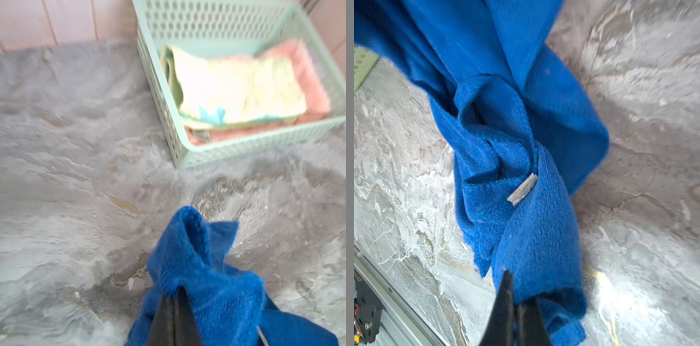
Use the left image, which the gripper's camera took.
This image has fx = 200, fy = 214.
### To get my fingers lined up with the folded pale yellow towel located at (x=237, y=90), which way and how far do I move sideways, in m?
With respect to the gripper tips, the lateral displacement of the folded pale yellow towel located at (x=237, y=90) is 0.116 meters right.

### If the hand keeps moving straight where it points, how far until the fingertips are level with the folded pale yellow towel located at (x=237, y=90), in m?
Moving straight along its axis, the tool tip reaches the level of the folded pale yellow towel located at (x=237, y=90) after 0.319 meters.

